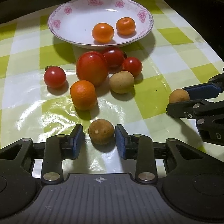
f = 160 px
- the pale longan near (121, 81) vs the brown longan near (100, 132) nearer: The brown longan.
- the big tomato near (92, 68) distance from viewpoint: 18.0cm.
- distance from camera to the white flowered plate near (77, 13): 29.6cm.
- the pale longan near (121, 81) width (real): 3.1cm.
